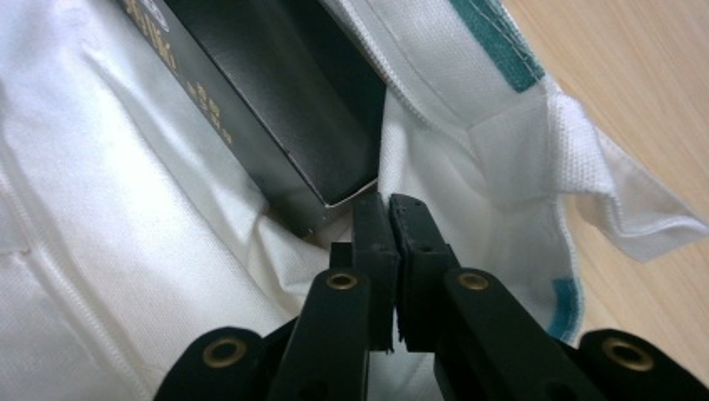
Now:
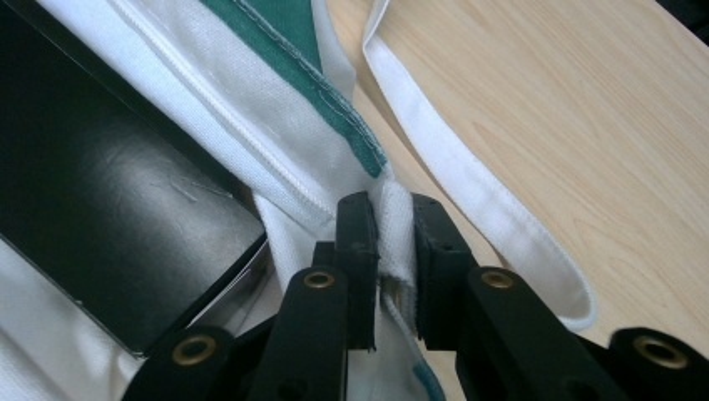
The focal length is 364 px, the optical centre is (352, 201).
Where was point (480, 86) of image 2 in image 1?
[571, 46]
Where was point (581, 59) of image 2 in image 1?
[665, 38]
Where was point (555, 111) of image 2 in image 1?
[633, 81]
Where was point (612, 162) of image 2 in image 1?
[674, 136]
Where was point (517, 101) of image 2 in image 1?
[601, 65]
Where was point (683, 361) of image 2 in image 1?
on the gripper
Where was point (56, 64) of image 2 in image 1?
out of view
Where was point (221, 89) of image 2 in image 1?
out of view
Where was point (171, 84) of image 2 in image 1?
out of view
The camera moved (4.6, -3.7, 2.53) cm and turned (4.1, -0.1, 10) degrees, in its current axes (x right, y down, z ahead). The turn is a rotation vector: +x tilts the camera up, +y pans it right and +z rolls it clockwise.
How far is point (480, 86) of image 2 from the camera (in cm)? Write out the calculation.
In image 1: (571, 46)
Lens distortion: small
Without the rotation = (571, 46) rotated by (-4.1, 0.1, -10) degrees = (538, 41)
Disparity in x = 538 - 480 = 58 px
Pixels from centre = 538 - 352 = 186 px
Depth = (focal length · move right - pixels from centre · move ahead) / disparity = (364 · 4.6 - 186 · 2.53) / 58 = (1674.4 - 470.58) / 58 = 1203.82 / 58 = 20.8 cm
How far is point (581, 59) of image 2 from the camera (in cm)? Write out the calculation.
In image 1: (665, 38)
Lens distortion: small
Without the rotation = (665, 38) rotated by (-4.1, 0.1, -10) degrees = (626, 18)
Disparity in x = 626 - 581 = 45 px
Pixels from centre = 626 - 352 = 274 px
Depth = (focal length · move right - pixels from centre · move ahead) / disparity = (364 · 4.6 - 274 · 2.53) / 45 = (1674.4 - 693.22) / 45 = 981.18 / 45 = 21.8 cm
